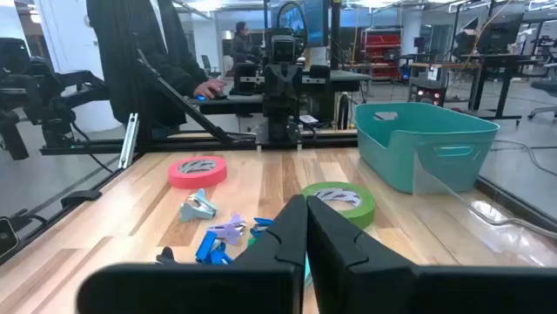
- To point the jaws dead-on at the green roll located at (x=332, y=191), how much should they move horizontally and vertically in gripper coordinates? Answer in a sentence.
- The in-plane displacement from the gripper axis to the green roll located at (x=332, y=191) amounts to 0.082 metres to the right and 0.166 metres down.
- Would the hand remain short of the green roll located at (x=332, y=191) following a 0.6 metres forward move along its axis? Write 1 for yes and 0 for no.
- 0
